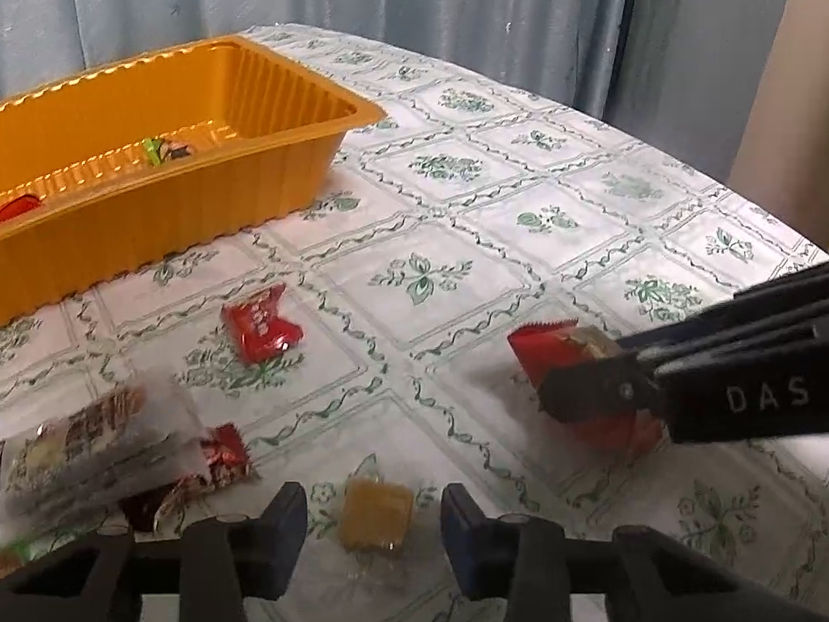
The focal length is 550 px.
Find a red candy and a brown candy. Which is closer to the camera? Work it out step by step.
Red candy: at (259, 331), depth ~ 21.7 cm
Brown candy: at (373, 519), depth ~ 16.8 cm
Comparison: 16.8 < 21.7
Closer to the camera: brown candy
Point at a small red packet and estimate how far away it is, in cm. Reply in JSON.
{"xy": [219, 463], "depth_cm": 17.2}
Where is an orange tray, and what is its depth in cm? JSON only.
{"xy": [111, 241], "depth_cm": 23.8}
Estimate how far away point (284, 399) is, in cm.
20.9
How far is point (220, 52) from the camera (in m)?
0.36
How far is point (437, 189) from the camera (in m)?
0.33
